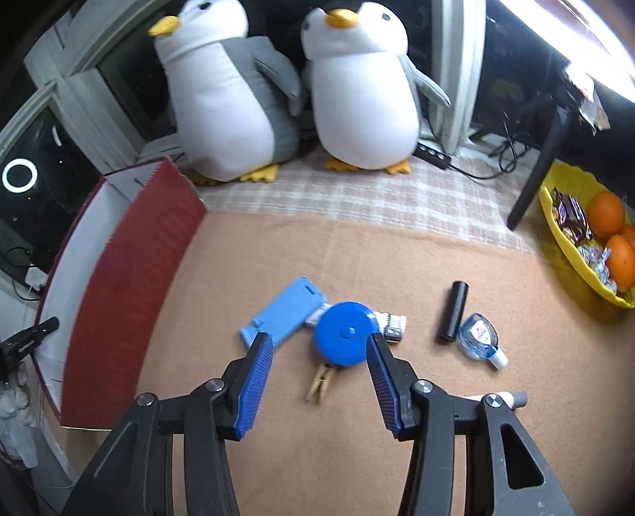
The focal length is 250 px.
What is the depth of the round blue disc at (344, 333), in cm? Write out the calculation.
Real size ~ 5.0 cm
Opposite edges: (330, 363), (360, 304)
Size in the image = sqrt((360 - 330)**2 + (363 - 304)**2) = 66 px
Distance = focal length * real size / size in the image = 250 * 5.0 / 66 = 18.9 cm
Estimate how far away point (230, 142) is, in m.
0.247
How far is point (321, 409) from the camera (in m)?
0.179
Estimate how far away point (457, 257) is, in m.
0.214
